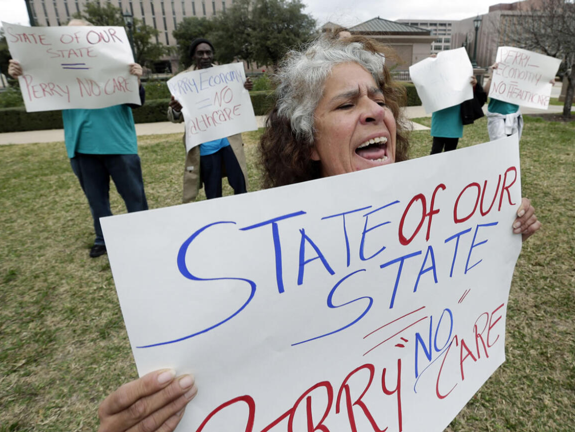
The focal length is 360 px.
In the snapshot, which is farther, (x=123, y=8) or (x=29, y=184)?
(x=123, y=8)

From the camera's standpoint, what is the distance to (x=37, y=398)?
2.13 metres

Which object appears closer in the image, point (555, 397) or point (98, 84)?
point (555, 397)

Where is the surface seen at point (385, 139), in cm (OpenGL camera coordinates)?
(36, 28, -132)

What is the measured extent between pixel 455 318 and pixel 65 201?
5903 mm

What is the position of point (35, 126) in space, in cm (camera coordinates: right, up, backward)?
(-925, 327, -1323)

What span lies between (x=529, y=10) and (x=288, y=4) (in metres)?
36.5

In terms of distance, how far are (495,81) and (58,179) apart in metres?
7.29

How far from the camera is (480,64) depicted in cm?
6072

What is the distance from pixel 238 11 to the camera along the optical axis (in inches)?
1844

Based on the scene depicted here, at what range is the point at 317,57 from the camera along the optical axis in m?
1.39

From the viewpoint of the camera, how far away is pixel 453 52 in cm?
428

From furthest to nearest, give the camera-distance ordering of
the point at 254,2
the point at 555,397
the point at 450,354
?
the point at 254,2
the point at 555,397
the point at 450,354

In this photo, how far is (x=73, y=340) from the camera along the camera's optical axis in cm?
259

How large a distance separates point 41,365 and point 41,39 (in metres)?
2.25

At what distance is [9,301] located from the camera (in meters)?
3.07

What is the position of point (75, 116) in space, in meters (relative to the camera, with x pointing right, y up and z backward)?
(-1.78, 0.84, -3.03)

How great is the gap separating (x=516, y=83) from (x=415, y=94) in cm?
1167

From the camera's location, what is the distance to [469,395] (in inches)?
45.2

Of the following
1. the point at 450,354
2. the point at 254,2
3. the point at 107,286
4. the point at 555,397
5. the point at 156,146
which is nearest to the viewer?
the point at 450,354

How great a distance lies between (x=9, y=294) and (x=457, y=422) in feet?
11.8

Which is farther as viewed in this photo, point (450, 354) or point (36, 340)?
point (36, 340)

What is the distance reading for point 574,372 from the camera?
6.91ft
